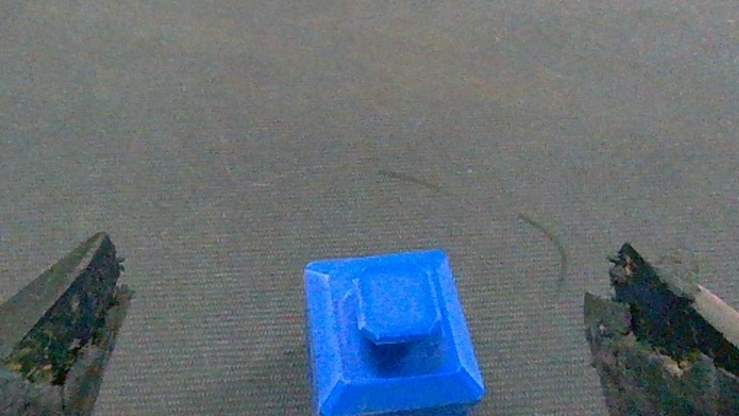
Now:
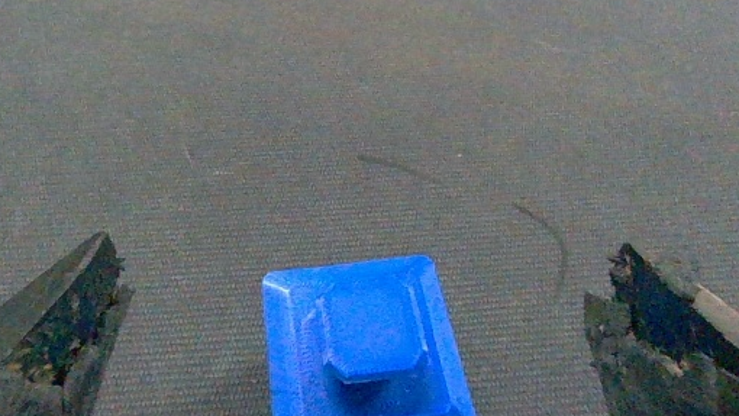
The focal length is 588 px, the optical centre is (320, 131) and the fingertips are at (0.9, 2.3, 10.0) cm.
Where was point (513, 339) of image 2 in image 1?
[518, 333]
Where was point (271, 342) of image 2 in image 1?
[312, 319]
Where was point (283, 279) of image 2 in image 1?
[322, 266]
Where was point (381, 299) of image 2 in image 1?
[405, 279]
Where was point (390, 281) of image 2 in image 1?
[412, 267]
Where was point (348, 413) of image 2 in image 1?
[378, 372]
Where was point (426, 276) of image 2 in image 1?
[441, 265]
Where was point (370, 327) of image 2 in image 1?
[396, 300]
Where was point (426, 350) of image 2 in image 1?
[441, 319]
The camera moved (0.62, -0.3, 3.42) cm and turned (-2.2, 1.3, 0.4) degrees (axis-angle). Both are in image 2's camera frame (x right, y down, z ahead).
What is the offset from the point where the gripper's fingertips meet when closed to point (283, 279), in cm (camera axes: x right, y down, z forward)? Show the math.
In image 1: (322, 266)
Lens distortion: small
Corrected for the turn = (322, 266) rotated by (2.2, -1.3, -0.4) degrees = (310, 242)
Parallax in y = 242 - 279 = -37 px
Pixels from centre = 242 - 131 = 111 px
Depth = (focal length · move down - pixels from centre · move ahead) / parallax = (588 · (-0.3) - 111 · 3.42) / (-37) = (-176.4 - 379.62) / (-37) = -556.02 / (-37) = 15.0 cm
Right of the camera = (x - centre x) · depth / focal length = (283 - 320) · 15.0 / 588 = -0.9 cm
Down from the camera = (y - centre y) · depth / focal length = (279 - 131) · 15.0 / 588 = 3.8 cm
Offset = (right, down, depth) - fingertips = (-0.9, 3.8, 15.0) - (0.9, 2.3, 10.0) = (-1.8, 1.5, 5.0) cm
Between the fingers? no
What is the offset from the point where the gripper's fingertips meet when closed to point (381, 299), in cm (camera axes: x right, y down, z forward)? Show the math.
In image 1: (405, 279)
Lens distortion: small
Corrected for the turn = (405, 279) rotated by (2.2, -1.3, -0.4) degrees = (392, 254)
Parallax in y = 254 - 299 = -45 px
Pixels from centre = 254 - 131 = 123 px
Depth = (focal length · move down - pixels from centre · move ahead) / parallax = (588 · (-0.3) - 123 · 3.42) / (-45) = (-176.4 - 420.66) / (-45) = -597.06 / (-45) = 13.3 cm
Right of the camera = (x - centre x) · depth / focal length = (381 - 320) · 13.3 / 588 = 1.4 cm
Down from the camera = (y - centre y) · depth / focal length = (299 - 131) · 13.3 / 588 = 3.8 cm
Offset = (right, down, depth) - fingertips = (1.4, 3.8, 13.3) - (0.9, 2.3, 10.0) = (0.5, 1.5, 3.3) cm
Between the fingers? no
